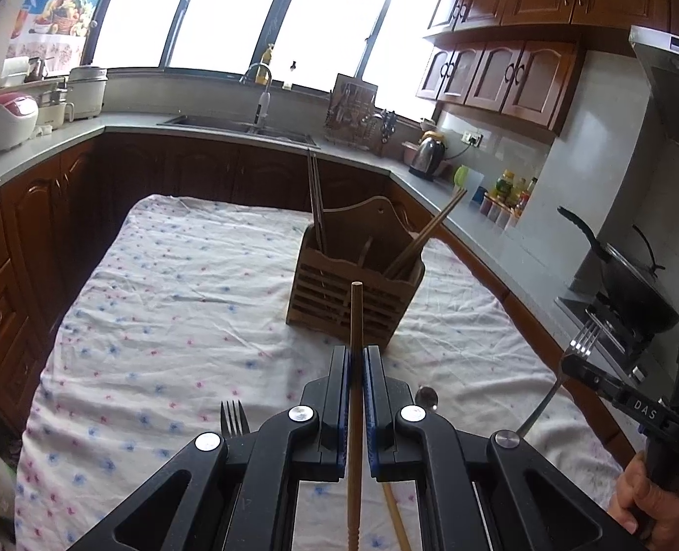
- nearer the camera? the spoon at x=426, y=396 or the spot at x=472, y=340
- The spoon at x=426, y=396.
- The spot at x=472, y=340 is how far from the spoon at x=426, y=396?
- 8 inches.
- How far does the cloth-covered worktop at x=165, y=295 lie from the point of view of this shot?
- 15 inches.
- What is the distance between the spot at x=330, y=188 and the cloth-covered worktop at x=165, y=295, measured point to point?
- 45 inches.
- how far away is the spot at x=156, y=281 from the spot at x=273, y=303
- 7 inches.
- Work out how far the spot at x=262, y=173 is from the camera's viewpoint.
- 51 inches.
